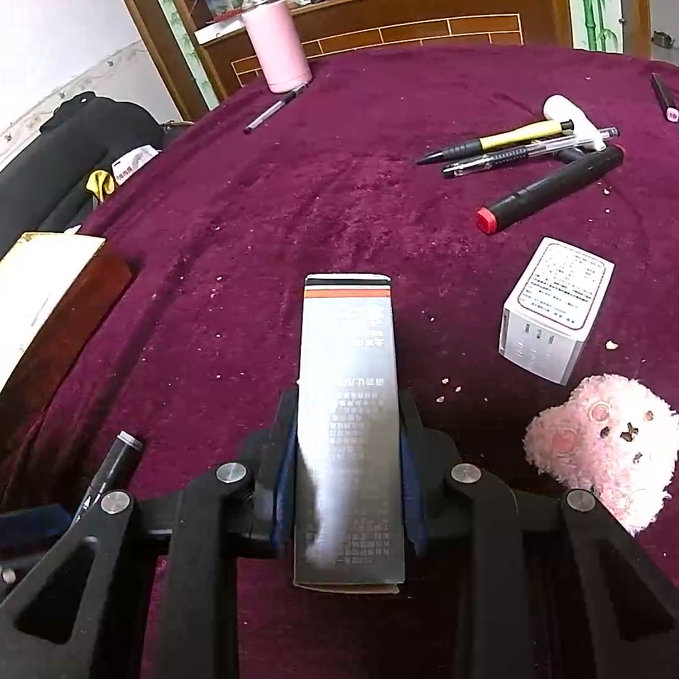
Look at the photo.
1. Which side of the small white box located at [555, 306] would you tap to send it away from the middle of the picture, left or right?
left
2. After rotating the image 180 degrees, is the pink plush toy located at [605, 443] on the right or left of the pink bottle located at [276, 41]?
left
